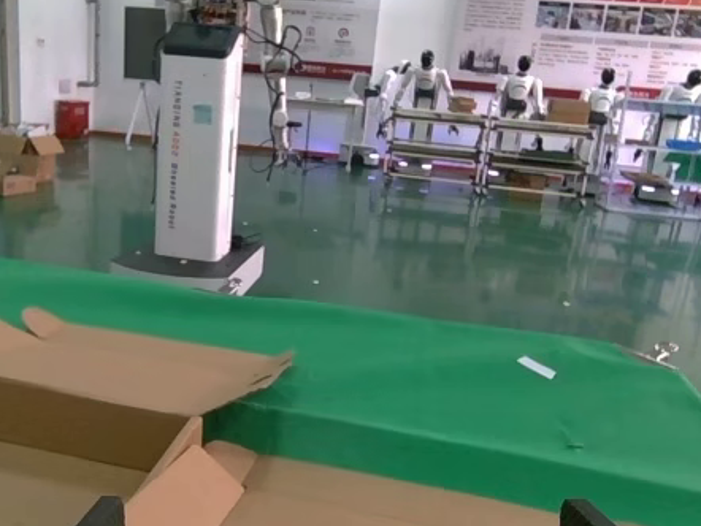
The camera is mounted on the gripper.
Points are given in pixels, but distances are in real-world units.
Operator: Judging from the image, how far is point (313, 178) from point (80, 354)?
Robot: 17.4 ft
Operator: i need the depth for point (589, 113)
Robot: 18.5 ft
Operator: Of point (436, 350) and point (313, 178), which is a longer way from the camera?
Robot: point (313, 178)
